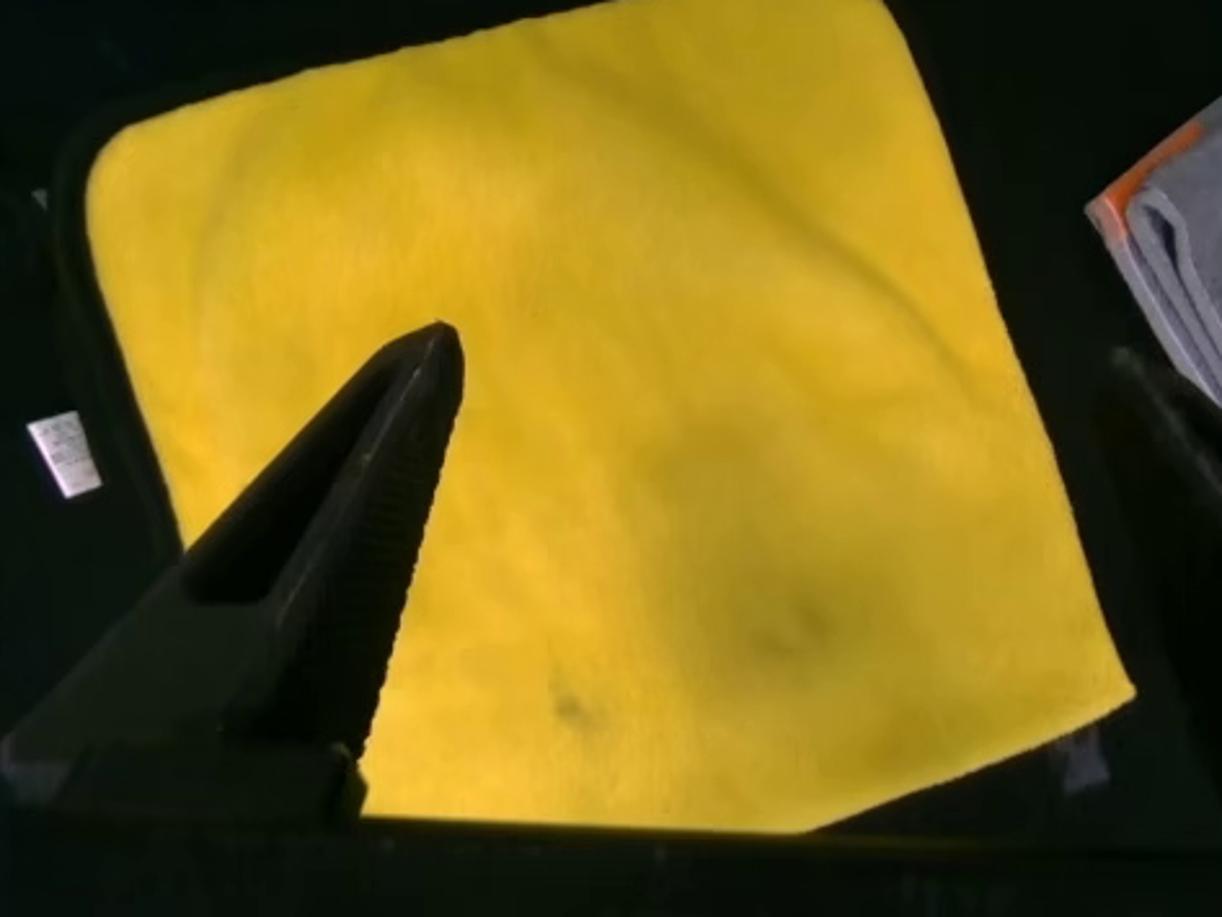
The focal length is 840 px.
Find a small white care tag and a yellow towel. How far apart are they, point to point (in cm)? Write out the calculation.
Small white care tag: pixel (60, 437), depth ~ 24.9 cm
Yellow towel: pixel (750, 621), depth ~ 26.4 cm
Gap across the image ~ 21.6 cm
Depth gap = 26.4 - 24.9 = 1.5 cm
Distance = sqrt(gap across the image**2 + depth gap**2) = sqrt(21.6**2 + 1.5**2) = 21.7 cm
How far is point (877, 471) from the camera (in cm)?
26.3
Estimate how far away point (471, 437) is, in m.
0.257
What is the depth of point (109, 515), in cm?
24.9
